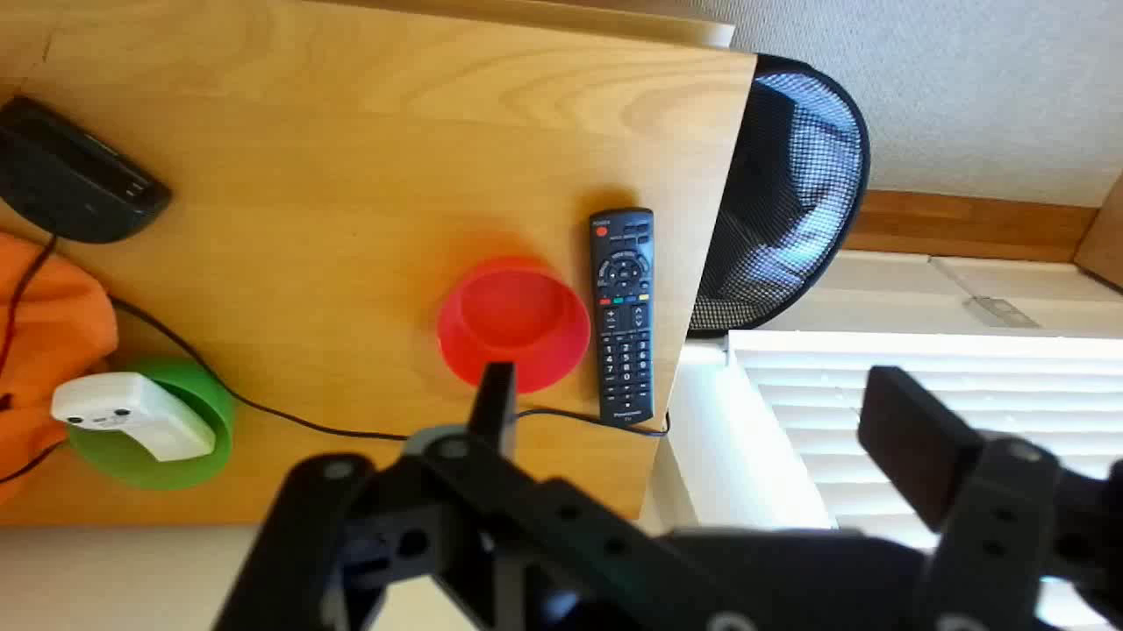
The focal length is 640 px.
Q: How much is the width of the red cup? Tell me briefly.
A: The red cup is approximately 115 mm in width.
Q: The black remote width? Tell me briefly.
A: The width of the black remote is 47 mm.
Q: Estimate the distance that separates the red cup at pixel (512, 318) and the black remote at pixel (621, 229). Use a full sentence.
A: The distance separating the red cup at pixel (512, 318) and the black remote at pixel (621, 229) is roughly 125 mm.
